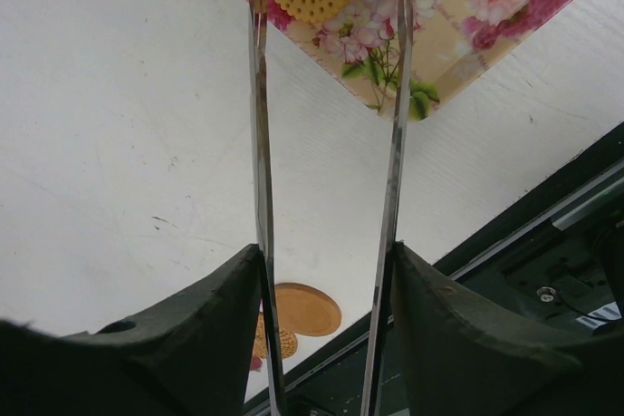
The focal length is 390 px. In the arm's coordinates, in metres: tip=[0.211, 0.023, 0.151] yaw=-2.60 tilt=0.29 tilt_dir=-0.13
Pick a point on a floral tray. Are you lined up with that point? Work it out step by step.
Floral tray: at (476, 16)
Where the gripper would land: (372, 107)
Gap right in the image ≈ 0.051 m
Gap up in the image ≈ 0.051 m
Image right, in the arm's axes = (cos(yaw), sin(yaw)) = (cos(-2.60), sin(-2.60)) = (-0.857, -0.516)
Image up, in the arm's axes = (-sin(yaw), cos(yaw)) = (0.516, -0.857)
Move = gap right * image right + gap up * image up = 0.051 * (-0.857, -0.516) + 0.051 * (0.516, -0.857) = (-0.017, -0.070) m
Target = tip + move = (0.211, 0.023) + (-0.017, -0.070) = (0.194, -0.047) m
Distance to move = sqrt((-0.017)^2 + (-0.070)^2) = 0.072 m
Lined up (within 0.02 m)? 0.072 >= 0.02, so no
